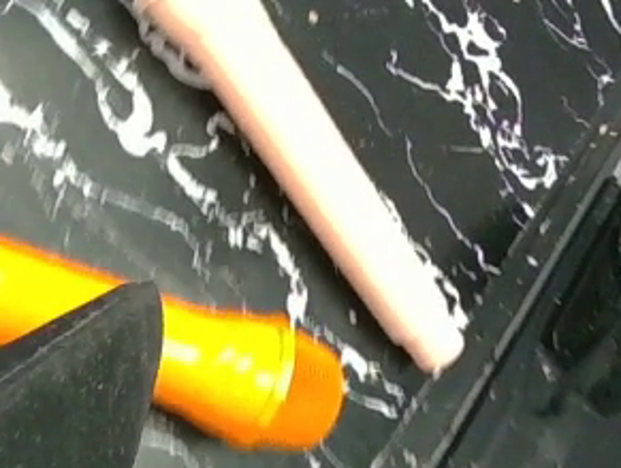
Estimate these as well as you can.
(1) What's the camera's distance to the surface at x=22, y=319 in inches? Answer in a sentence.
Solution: It's about 11.1 in away.
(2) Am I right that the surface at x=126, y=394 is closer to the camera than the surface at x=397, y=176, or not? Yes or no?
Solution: yes
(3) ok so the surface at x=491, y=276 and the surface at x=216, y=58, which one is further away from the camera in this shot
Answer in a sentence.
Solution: The surface at x=491, y=276 is more distant.
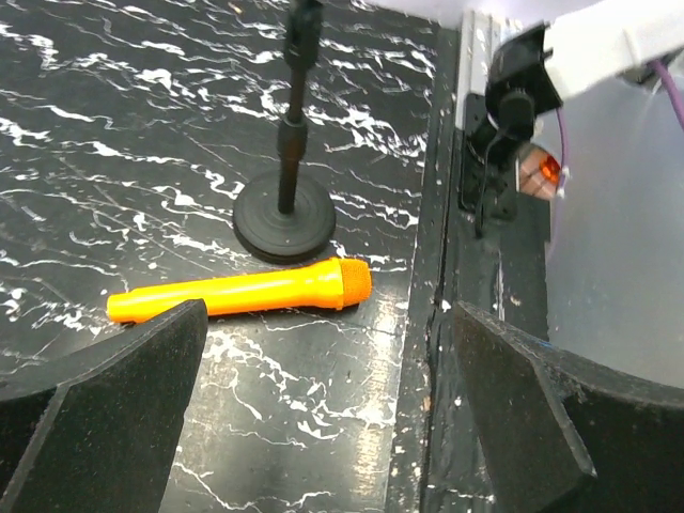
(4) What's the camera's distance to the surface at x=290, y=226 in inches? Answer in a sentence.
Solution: It's about 16.9 in away.
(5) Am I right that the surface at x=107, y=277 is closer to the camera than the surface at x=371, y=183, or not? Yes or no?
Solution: yes
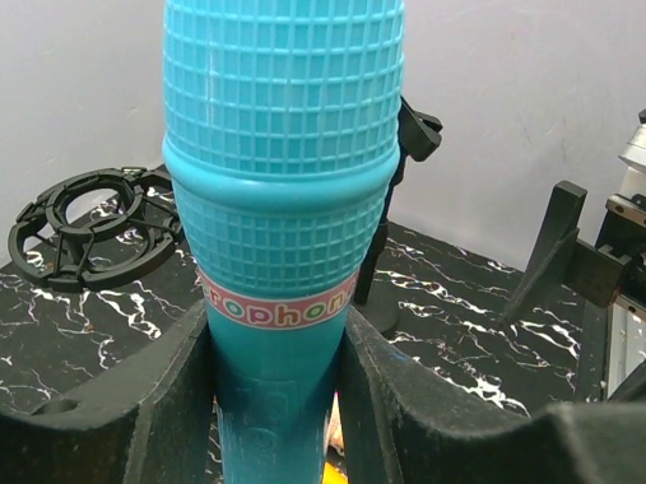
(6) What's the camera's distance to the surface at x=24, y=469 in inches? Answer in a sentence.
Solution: It's about 1.5 in away.
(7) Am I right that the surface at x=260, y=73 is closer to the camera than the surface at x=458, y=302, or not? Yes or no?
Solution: yes
